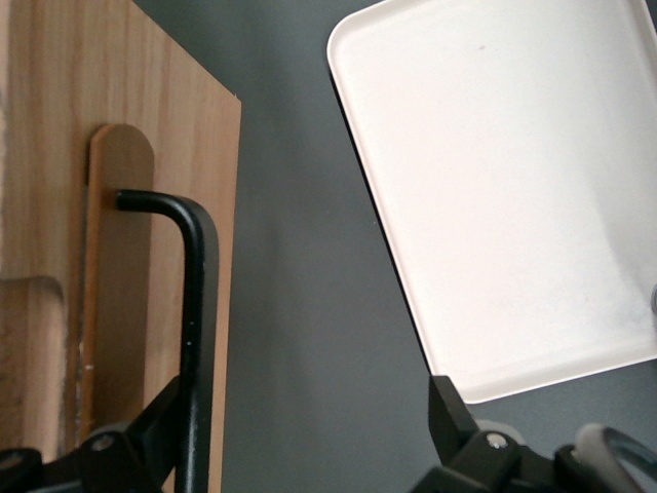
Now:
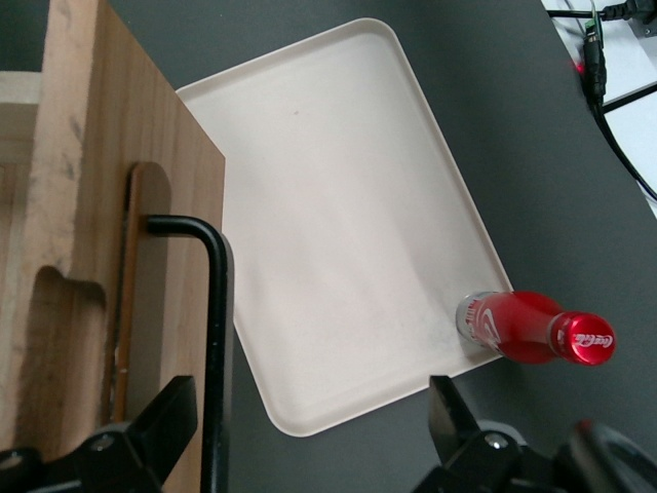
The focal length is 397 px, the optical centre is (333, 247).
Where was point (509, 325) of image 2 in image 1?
out of view
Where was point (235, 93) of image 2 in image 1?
[410, 23]
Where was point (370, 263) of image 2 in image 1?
[556, 229]
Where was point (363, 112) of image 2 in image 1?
[566, 48]
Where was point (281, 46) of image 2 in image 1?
out of view
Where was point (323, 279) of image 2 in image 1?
[501, 244]
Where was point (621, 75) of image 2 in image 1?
out of view
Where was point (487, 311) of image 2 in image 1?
out of view
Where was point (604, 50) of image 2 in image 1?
out of view
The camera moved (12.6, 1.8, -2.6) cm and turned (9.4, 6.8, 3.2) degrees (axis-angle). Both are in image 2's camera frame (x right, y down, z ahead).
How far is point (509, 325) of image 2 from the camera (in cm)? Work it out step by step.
In image 1: out of view, so can't triangulate
Depth ≈ 28.3 cm
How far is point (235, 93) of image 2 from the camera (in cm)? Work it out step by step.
In image 1: (410, 23)
Lens distortion: small
Corrected for the turn = (410, 23) rotated by (-9.4, -6.8, -3.2) degrees = (348, 102)
Shift in x = 348 - 235 = 113 px
Pixels from centre = 348 - 333 = 15 px
Depth = (focal length · move right - pixels from centre · move ahead) / shift = (397 · 12.6 - 15 · (-2.6)) / 113 = (5002.2 - (-39)) / 113 = 5041.2 / 113 = 44.6 cm
